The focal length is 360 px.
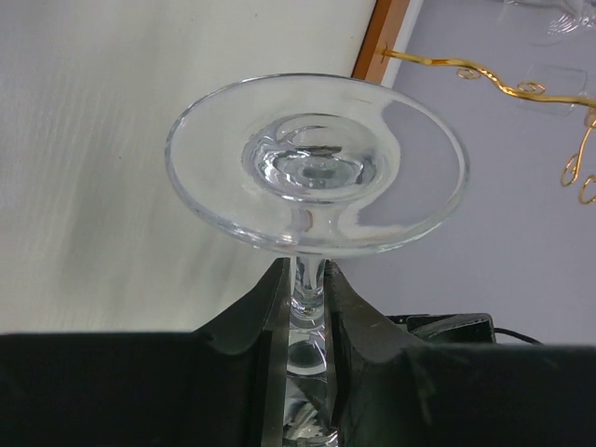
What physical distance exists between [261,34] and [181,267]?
0.591 ft

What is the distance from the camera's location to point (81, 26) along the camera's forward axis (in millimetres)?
141

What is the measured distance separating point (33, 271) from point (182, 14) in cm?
14.4

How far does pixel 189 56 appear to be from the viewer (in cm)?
20.1

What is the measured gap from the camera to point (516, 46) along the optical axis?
0.799 meters

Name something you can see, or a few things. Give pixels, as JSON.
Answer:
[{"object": "wine glass", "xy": [317, 163]}]

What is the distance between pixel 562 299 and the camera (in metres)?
0.802

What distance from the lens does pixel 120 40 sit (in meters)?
0.159

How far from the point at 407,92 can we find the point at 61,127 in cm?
86.6

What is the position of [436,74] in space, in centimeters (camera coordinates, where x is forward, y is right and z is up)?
(86.5, 32.0, 35.9)

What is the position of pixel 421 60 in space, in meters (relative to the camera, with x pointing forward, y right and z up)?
(0.526, 0.173, 0.239)

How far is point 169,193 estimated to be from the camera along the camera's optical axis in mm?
229

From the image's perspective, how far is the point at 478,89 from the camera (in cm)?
84.0

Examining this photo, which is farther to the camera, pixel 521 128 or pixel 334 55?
pixel 521 128

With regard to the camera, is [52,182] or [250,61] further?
[250,61]

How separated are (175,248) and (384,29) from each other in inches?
16.86

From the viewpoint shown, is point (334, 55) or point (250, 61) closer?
point (250, 61)

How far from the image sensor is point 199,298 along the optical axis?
0.320m
